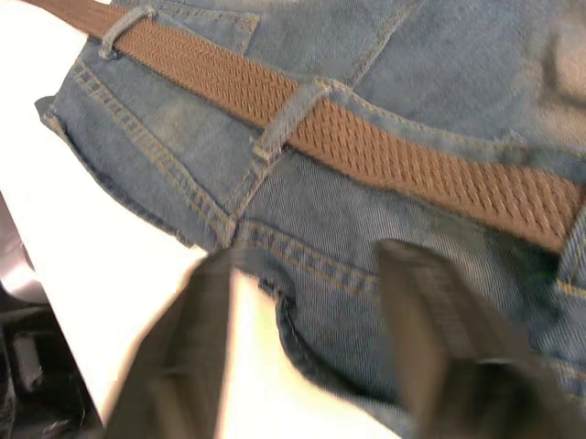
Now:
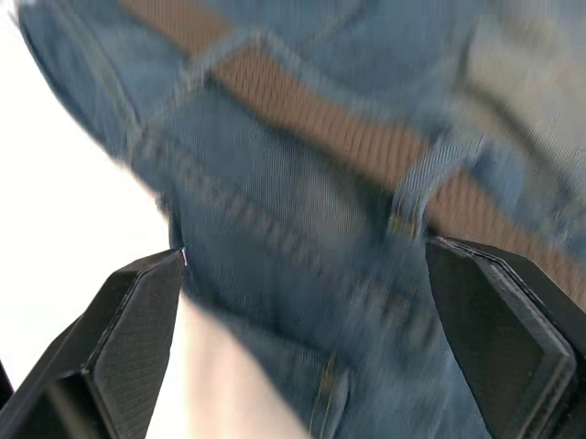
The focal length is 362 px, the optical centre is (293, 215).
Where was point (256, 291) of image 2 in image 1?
hidden
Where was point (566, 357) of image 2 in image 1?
on the gripper
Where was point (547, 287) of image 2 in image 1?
on the gripper
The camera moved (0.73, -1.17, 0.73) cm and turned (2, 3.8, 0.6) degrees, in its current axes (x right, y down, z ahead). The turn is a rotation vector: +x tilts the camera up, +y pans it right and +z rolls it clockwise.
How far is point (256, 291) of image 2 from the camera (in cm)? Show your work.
Same point in image 1: hidden, so can't triangulate
Estimated depth ≈ 16.1 cm
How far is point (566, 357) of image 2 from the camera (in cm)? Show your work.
Same point in image 1: it moves with the camera, so can't triangulate
Estimated depth ≈ 5.5 cm
